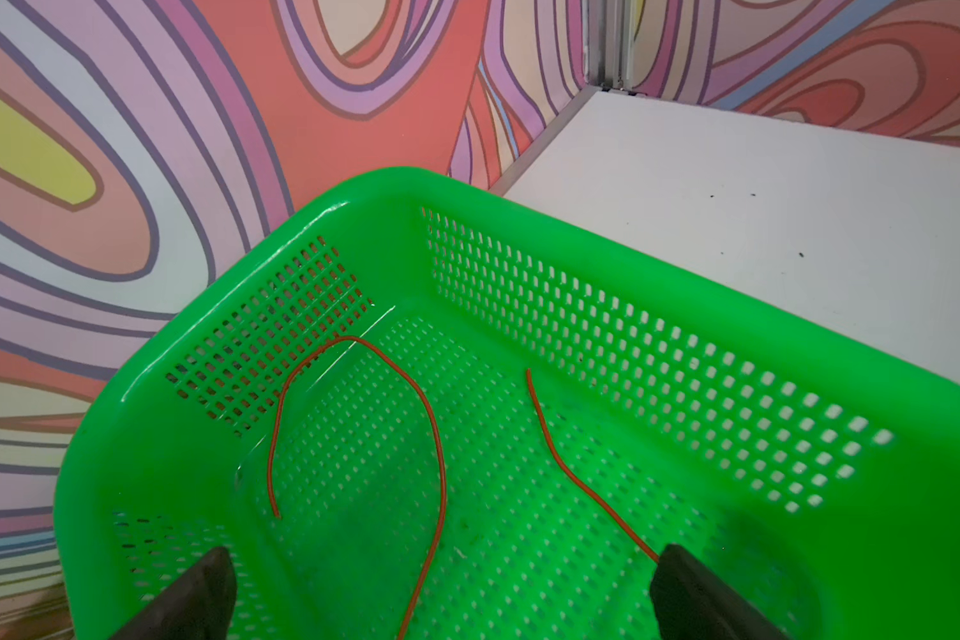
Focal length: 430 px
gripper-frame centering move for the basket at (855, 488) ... Right by 6.3 in, then down by 1.5 in.
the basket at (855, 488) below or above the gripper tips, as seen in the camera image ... Above.
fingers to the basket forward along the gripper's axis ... 2.3 in.
